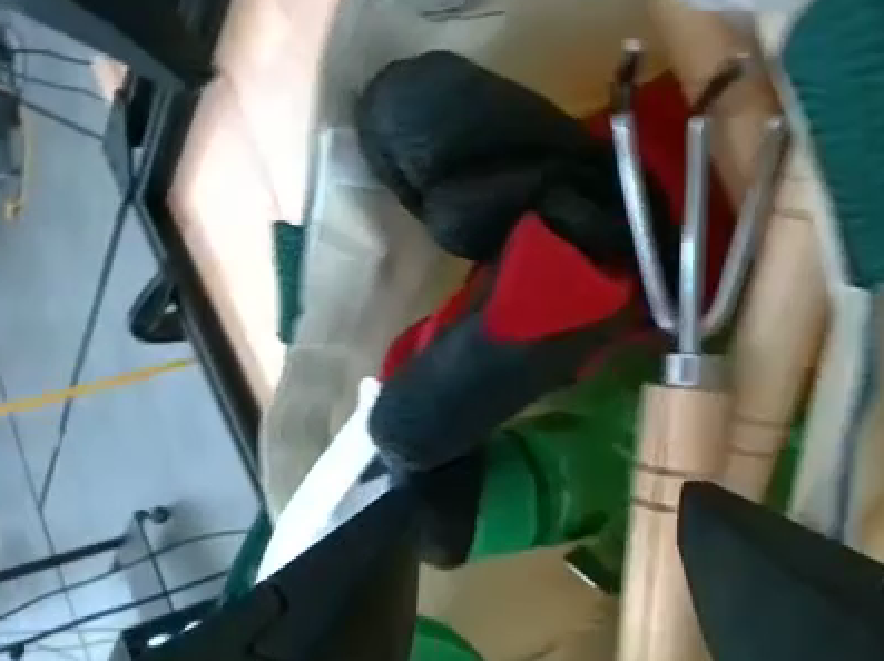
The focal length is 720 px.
Which vertical direction in the frame gets the black-and-red glove at (482, 310) over to the wooden-handled fork at (675, 421)?
Options: up | down
down
Getting the wooden-handled fork at (675, 421) to the black-and-red glove at (482, 310) means moving it which way on screen, right or left?
Options: right | left
left
